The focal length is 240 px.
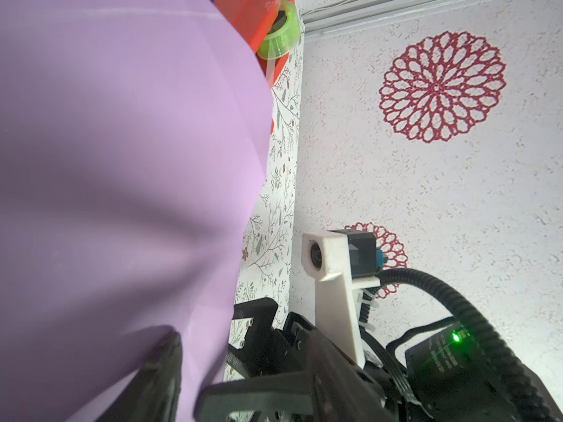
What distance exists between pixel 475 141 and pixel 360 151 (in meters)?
0.212

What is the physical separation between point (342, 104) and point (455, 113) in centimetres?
22.4

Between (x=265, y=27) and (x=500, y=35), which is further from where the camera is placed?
(x=500, y=35)

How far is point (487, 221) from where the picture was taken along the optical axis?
543 mm

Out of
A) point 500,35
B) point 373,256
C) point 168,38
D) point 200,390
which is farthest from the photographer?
point 500,35

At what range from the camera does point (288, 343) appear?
0.197 m

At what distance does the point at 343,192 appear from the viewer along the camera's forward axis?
61.0 cm

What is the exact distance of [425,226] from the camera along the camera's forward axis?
22.43 inches

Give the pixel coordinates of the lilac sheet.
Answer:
(75, 183)

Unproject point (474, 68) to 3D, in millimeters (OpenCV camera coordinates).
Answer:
(381, -269, 537)

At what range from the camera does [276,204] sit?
0.448 m

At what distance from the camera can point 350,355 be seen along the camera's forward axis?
5.96 inches

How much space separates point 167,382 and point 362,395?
5.8 cm

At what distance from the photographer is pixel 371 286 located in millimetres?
174

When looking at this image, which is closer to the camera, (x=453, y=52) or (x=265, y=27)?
(x=265, y=27)

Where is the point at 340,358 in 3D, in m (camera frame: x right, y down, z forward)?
(0.017, 0.043, 0.077)

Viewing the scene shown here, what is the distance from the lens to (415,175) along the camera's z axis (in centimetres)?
57.1

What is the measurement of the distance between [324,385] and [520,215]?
63.1 cm
